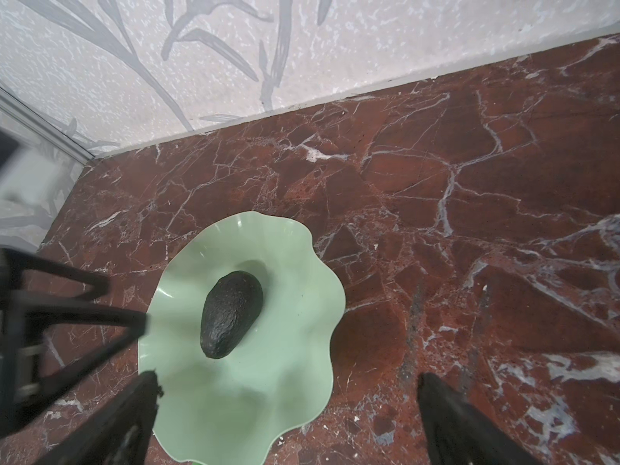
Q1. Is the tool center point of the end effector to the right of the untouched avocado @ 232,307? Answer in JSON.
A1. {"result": true}

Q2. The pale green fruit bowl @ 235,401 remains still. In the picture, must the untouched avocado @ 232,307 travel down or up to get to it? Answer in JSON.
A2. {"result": "down"}

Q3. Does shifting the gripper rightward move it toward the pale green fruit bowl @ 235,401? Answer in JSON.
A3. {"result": false}

